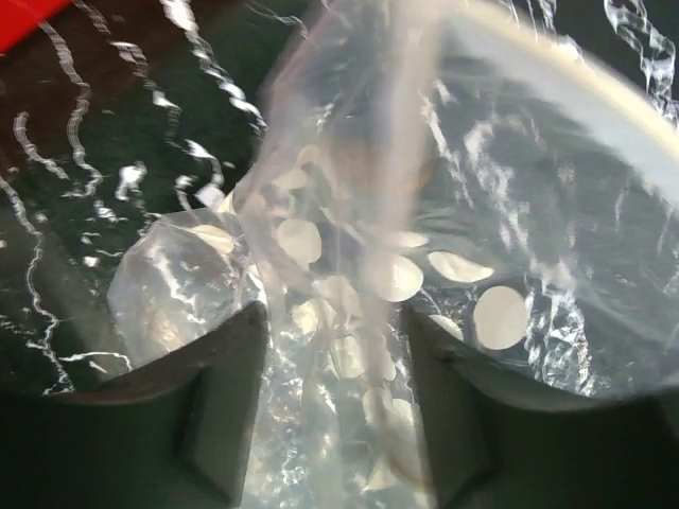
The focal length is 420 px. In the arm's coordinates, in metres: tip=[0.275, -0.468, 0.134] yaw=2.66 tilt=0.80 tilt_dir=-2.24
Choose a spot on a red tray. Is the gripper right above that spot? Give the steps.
Red tray: at (19, 20)
Going straight down, the gripper lands at: (305, 273)
Offset right in the picture: about -0.148 m
Offset up in the picture: about 0.135 m
Picture right, in the arm's axes = (cos(yaw), sin(yaw)) = (cos(2.66), sin(2.66)) = (-0.886, 0.463)
Picture up, in the arm's axes = (-sin(yaw), cos(yaw)) = (-0.463, -0.886)
Move = offset right * picture right + offset up * picture up = -0.148 * (-0.886, 0.463) + 0.135 * (-0.463, -0.886) = (0.069, -0.188) m
Target = tip + move = (0.275, -0.468) + (0.069, -0.188) = (0.344, -0.656) m
Length of the move = sqrt(0.069^2 + (-0.188)^2) = 0.200 m
Lined up (within 0.02 m)? 0.200 >= 0.02, so no
